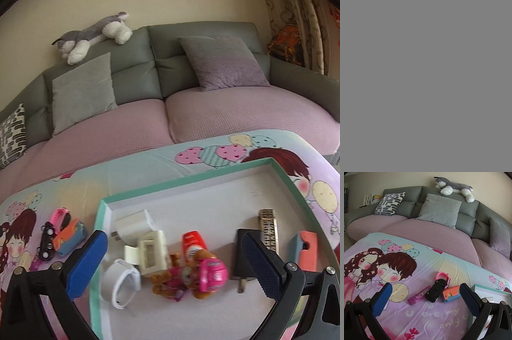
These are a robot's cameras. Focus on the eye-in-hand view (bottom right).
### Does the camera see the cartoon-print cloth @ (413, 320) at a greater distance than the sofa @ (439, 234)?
No

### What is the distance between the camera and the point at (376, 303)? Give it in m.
0.058

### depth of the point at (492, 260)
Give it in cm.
45.3

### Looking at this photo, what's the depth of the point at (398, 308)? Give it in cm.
16.2

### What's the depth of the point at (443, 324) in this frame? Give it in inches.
5.8

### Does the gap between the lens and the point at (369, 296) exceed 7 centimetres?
Yes

